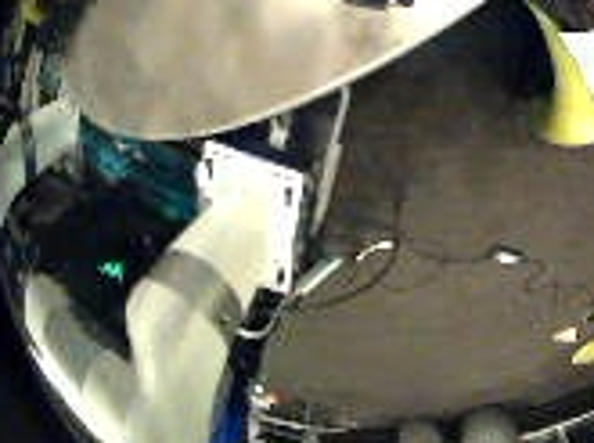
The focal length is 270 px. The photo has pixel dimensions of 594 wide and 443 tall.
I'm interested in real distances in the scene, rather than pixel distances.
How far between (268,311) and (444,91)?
81.4 centimetres

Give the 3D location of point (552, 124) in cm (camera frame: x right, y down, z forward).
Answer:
(55.2, -20.7, 39.1)

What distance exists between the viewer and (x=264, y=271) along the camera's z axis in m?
0.370

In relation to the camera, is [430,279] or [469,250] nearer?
[469,250]

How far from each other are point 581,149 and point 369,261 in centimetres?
107.6

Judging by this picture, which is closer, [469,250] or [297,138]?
[297,138]

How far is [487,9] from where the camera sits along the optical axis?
0.542m

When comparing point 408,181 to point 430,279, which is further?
point 430,279

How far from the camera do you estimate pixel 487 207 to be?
918 millimetres

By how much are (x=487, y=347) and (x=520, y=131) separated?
144.4 centimetres

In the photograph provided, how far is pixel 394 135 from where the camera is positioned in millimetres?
899

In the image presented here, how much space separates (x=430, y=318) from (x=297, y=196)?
1371 mm

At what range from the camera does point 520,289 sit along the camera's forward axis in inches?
43.64

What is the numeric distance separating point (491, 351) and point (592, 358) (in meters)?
1.007

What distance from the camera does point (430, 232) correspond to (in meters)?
1.069

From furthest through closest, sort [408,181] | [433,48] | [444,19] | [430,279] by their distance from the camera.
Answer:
[430,279], [408,181], [433,48], [444,19]

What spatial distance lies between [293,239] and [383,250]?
91.1 centimetres

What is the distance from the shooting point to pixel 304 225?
1.371ft

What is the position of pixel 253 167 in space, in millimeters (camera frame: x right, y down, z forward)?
(-49, -56, 324)

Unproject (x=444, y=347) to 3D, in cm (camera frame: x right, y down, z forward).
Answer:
(78.9, 83.1, 150.9)

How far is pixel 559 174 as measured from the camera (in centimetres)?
71.9

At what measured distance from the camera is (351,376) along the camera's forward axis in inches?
76.18

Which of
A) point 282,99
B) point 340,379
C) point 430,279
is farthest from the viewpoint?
point 340,379
